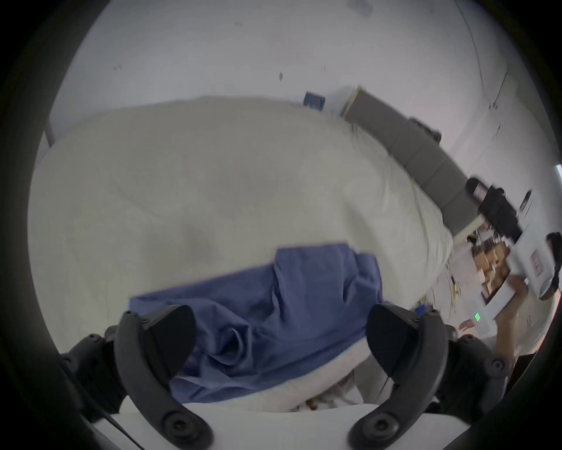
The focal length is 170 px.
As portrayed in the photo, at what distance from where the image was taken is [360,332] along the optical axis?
258mm

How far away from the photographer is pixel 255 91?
0.796 meters

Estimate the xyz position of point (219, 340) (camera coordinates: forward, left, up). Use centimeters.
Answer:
(18.7, 8.7, -16.1)

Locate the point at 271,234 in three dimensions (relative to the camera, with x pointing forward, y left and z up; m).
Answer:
(0.328, 0.020, -0.017)

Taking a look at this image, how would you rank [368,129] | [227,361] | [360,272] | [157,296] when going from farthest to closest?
[368,129] > [360,272] > [157,296] > [227,361]

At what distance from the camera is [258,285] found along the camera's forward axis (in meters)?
0.259

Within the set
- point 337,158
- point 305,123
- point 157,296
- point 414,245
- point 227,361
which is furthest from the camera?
point 305,123

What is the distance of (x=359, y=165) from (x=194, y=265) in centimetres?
75.9

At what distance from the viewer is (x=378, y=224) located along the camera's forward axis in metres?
0.483

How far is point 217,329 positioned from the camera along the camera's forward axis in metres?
0.194

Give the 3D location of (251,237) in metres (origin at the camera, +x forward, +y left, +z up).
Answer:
(0.309, 0.056, -0.022)

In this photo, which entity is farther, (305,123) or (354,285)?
(305,123)

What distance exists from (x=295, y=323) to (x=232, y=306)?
10.3 centimetres

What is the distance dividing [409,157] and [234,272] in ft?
3.476

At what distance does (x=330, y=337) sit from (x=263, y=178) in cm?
38.3

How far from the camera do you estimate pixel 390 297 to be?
0.339 meters

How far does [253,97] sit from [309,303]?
3.636 feet

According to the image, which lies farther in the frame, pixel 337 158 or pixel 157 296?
pixel 337 158

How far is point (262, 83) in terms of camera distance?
2.510 feet

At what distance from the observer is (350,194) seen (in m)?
0.515

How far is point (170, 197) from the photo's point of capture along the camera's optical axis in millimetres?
292

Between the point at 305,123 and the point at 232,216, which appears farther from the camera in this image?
the point at 305,123

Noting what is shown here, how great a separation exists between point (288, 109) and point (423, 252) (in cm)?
107.5
